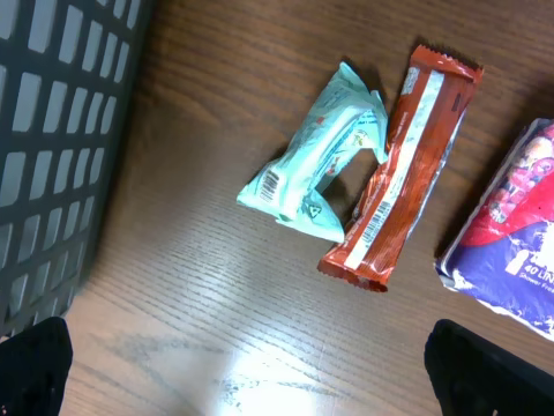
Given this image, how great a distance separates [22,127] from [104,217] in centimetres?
16.3

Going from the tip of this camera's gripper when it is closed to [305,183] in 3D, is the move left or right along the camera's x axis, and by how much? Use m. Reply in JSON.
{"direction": "right", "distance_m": 0.027}

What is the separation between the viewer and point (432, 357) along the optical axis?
9.7 cm

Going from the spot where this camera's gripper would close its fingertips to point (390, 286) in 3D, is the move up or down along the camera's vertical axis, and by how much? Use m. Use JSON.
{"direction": "down", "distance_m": 0.028}

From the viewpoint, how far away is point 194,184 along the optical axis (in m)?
0.30

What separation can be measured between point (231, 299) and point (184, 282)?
0.04 meters

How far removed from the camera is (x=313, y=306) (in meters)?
0.31

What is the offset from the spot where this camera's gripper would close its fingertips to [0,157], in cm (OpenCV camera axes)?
(-10.8, -5.5, 5.4)

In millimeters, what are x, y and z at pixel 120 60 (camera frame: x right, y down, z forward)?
(-104, -98, 240)

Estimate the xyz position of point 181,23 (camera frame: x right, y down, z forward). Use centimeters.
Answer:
(-7.5, -14.4, 28.6)

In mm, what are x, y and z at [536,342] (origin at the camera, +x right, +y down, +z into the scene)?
(197, 103, 302)

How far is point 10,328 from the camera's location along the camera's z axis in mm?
199

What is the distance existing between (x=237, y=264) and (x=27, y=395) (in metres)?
0.23

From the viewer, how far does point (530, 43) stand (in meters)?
0.27

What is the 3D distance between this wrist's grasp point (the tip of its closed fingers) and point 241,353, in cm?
24.5

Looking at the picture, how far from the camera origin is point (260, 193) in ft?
0.89

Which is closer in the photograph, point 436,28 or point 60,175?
point 60,175

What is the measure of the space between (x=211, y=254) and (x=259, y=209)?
0.198 ft

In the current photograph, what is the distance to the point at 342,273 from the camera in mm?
278

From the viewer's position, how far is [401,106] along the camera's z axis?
264 millimetres

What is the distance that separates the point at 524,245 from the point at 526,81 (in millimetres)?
122

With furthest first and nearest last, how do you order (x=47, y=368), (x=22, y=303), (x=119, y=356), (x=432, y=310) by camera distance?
(x=119, y=356) → (x=432, y=310) → (x=22, y=303) → (x=47, y=368)

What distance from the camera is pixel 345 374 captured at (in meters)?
0.32

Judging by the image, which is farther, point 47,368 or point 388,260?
point 388,260

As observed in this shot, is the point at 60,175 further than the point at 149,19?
No

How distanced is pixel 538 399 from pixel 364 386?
28.0 centimetres

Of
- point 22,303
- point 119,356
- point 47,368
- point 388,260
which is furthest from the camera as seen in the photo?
point 119,356
